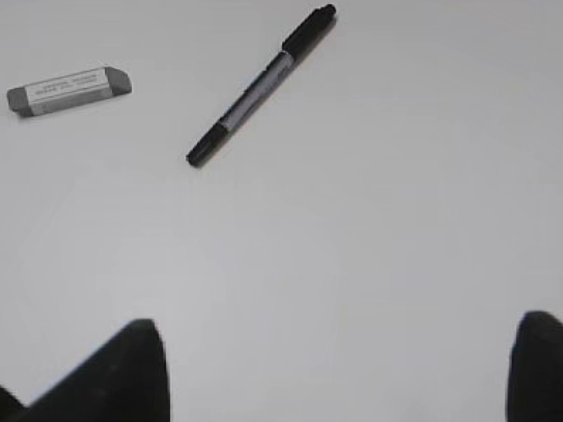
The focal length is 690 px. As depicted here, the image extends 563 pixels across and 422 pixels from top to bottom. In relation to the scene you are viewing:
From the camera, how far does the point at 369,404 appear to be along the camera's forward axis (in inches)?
12.66

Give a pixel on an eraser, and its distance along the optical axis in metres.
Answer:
(67, 91), 0.403 metres

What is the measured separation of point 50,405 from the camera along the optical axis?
0.303 feet

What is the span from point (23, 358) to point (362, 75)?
0.781 ft

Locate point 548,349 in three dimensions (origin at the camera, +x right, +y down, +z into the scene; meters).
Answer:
(0.039, 0.020, 0.100)

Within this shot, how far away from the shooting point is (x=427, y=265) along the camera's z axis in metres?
0.353

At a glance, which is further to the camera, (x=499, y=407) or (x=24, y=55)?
(x=24, y=55)

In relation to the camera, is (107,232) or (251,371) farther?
(107,232)

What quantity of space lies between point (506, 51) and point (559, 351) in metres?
0.357

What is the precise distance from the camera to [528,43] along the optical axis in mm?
423

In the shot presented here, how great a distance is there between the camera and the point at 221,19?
44.0 centimetres

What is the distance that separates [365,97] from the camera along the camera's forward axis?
1.337ft

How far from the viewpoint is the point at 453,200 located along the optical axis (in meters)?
0.371

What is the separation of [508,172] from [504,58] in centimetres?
8.2

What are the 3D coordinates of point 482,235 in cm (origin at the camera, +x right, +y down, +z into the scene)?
(10.6, 1.3, 36.0)

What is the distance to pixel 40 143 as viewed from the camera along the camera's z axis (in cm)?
40.0

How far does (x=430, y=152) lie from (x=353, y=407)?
0.150 meters

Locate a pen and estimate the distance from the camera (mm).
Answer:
(260, 87), 403 mm
